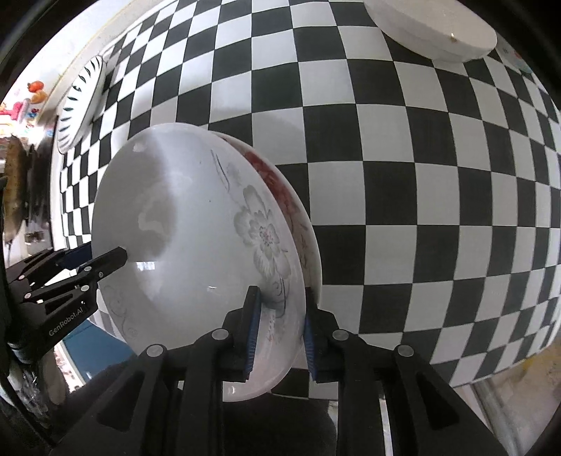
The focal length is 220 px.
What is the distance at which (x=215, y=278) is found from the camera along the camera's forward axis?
0.161 meters

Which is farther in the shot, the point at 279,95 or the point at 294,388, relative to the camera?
the point at 294,388

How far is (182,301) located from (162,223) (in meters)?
0.070

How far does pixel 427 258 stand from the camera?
13.9cm

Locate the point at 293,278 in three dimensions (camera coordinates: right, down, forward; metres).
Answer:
(0.006, 0.018, 0.098)

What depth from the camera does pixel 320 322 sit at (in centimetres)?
8.3

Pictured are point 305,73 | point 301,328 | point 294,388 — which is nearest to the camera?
point 301,328

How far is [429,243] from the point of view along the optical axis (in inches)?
5.39

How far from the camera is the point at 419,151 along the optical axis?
12.7cm

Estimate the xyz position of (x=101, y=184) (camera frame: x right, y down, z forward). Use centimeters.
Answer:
(-15.6, -4.8, 13.6)

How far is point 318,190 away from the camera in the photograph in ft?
0.496

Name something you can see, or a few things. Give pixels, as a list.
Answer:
- red-flowered plate (294, 210)
- upturned white bowl (431, 27)
- grey flower (263, 233)

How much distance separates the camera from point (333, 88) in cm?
13.4

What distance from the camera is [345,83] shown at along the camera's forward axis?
131mm

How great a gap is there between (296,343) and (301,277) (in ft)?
0.113

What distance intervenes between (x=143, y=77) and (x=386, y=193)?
0.298 meters

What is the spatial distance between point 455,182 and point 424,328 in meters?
0.124

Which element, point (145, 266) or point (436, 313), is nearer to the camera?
point (436, 313)
